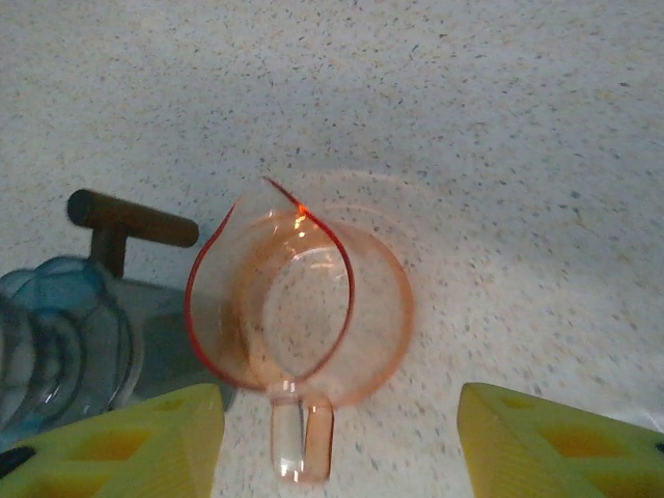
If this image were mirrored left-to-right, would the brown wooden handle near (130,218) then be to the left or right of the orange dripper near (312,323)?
Right.
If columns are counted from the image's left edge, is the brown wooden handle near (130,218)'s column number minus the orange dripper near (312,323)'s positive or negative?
Negative.
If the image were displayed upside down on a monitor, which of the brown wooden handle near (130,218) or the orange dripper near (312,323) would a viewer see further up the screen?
The orange dripper.
